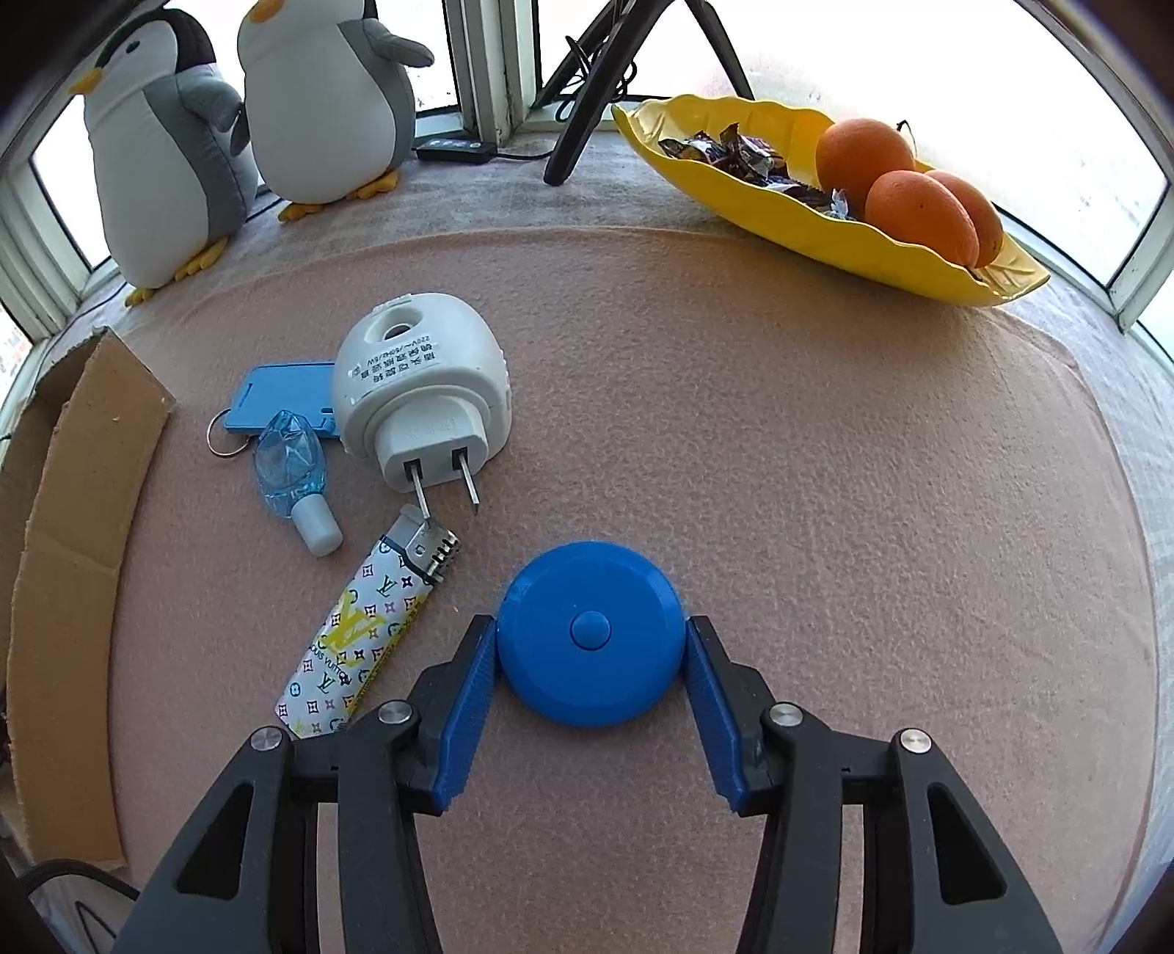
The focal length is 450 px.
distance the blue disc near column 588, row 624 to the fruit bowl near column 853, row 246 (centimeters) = 18.1
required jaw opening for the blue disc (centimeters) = 4.6
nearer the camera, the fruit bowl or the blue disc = blue disc
